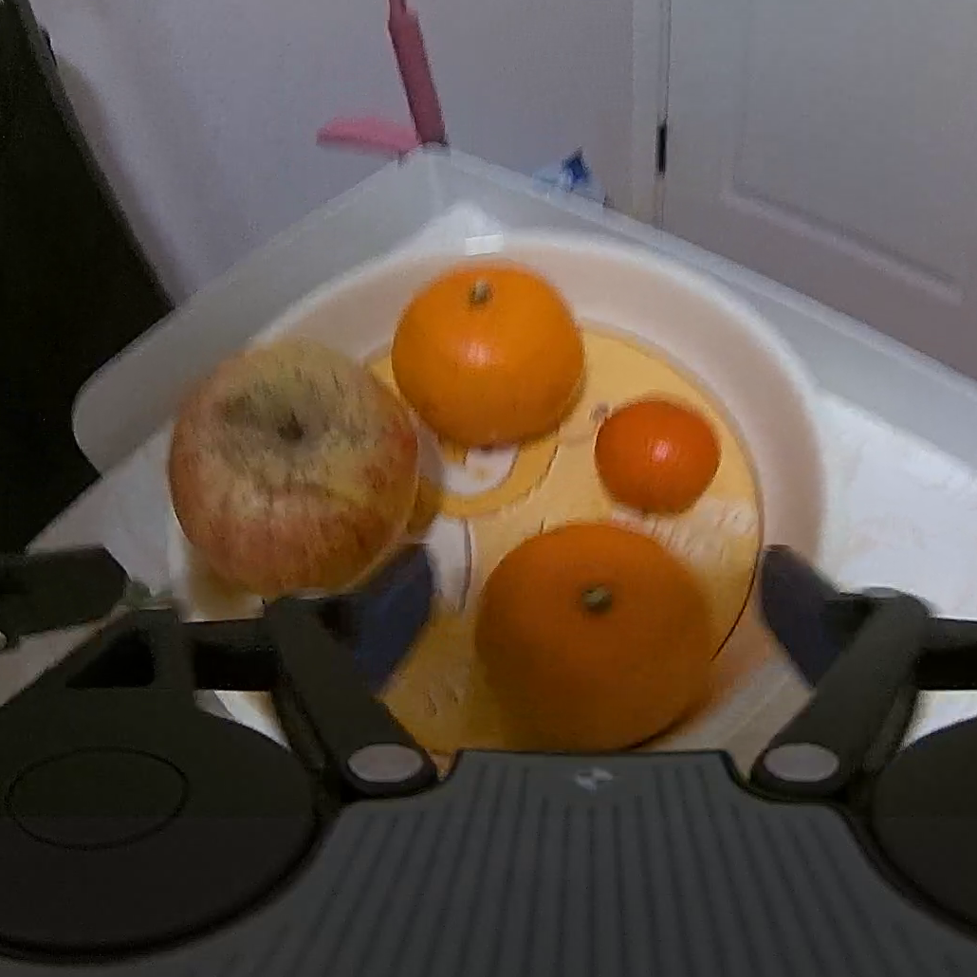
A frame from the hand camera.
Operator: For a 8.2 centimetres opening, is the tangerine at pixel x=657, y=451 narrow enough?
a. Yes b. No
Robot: a
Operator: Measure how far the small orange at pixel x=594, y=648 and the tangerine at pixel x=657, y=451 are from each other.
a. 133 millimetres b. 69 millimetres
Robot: b
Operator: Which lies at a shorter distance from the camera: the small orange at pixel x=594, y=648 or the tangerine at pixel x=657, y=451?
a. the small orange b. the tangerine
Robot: a
